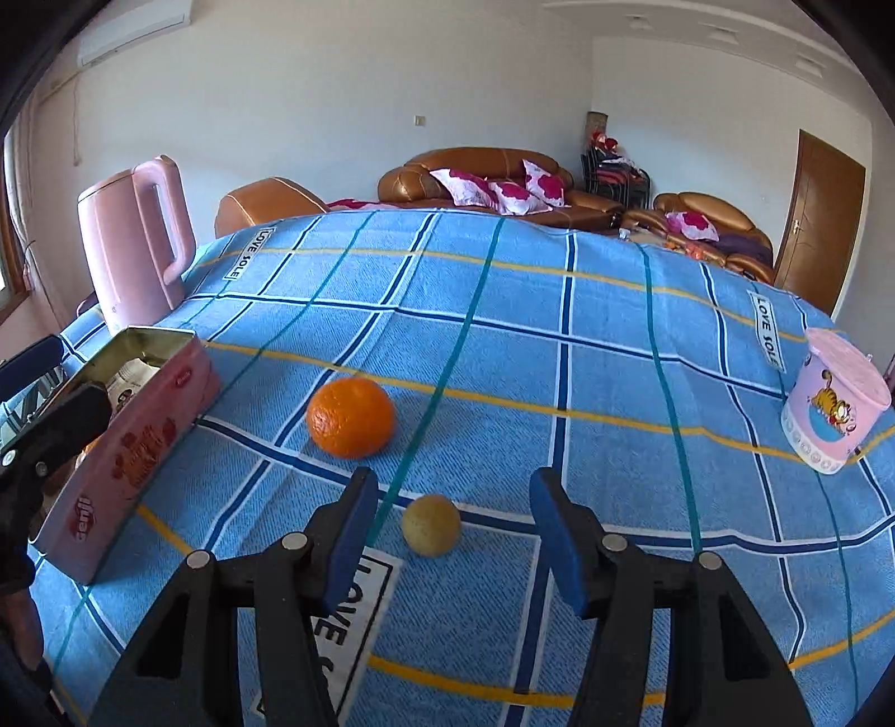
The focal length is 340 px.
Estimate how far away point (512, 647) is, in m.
0.103
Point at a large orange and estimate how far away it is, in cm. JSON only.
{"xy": [352, 412], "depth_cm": 16.3}
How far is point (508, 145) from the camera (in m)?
2.661
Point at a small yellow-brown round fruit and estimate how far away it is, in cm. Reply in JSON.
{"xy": [430, 523], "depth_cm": 13.0}
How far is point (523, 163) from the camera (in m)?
2.543
